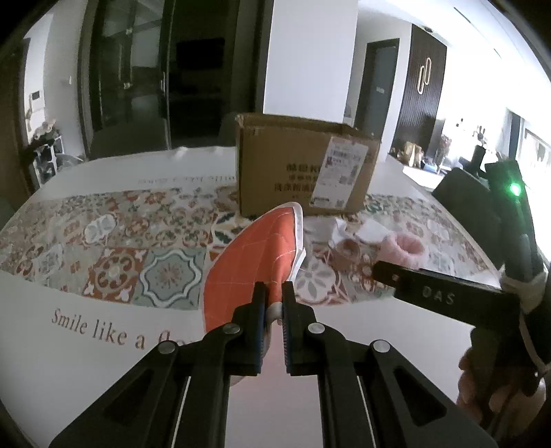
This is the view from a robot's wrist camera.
Query: Could you estimate how far the cardboard box near (303, 169) is from the camera (metres)? A rough figure will do. Digits only.
Result: 0.31
Query: Looking at this photo, what's the depth of the surface at (304, 294) (metres)? A rough figure will do. Digits only.
Result: 0.25
Query: Tell me the distance from the camera to the orange quilted pot holder near (251, 262). Use metres. A rough figure will do. Digits only.
Result: 0.15
Query: Need depth of the surface at (415, 166) from the camera. Use metres. A rough figure will do. Digits only.
Result: 2.07
